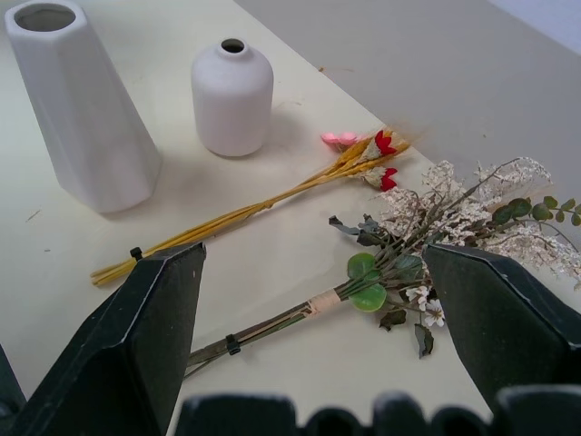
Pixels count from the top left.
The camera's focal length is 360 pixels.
Distance (the spot at (103, 101), the spot at (248, 160)) (cm): 16.7
Distance (the spot at (400, 143), the spot at (264, 354)) (cm): 30.3
Distance (the spot at (448, 188), the spot at (409, 228)) (cm): 4.9
more distant: the spot at (409, 228) or the spot at (103, 101): spot at (409, 228)
the spot at (448, 188) camera depth (cm): 30.4
the spot at (400, 143) camera depth (cm): 44.0
